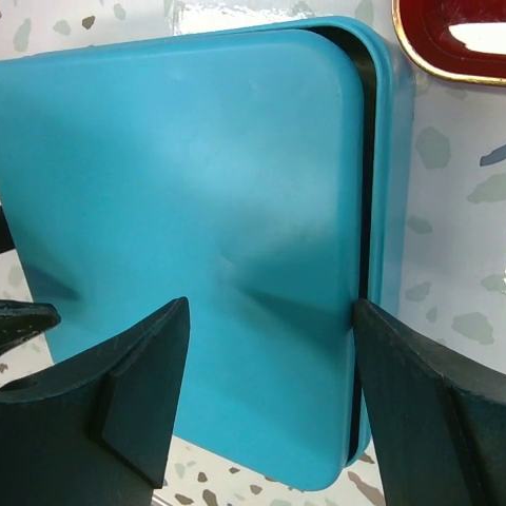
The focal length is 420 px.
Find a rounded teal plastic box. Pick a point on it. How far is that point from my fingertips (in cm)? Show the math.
Where the fingertips would meet: at (270, 309), depth ≈ 14.9 cm
Rounded teal plastic box: at (225, 169), depth ≈ 14.5 cm
Forward = object depth − fingertip depth = 14.5 − 14.9 = -0.4 cm
Right of the fingertips ≈ -1.6 cm
Down from the fingertips ≈ -4.9 cm
Straight-line distance = √(forward² + right² + down²) = √((-0.4)² + (-1.6)² + (-4.9)²) = 5.2 cm
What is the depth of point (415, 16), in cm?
16.5
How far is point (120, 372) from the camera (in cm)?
8.3
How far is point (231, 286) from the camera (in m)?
0.162
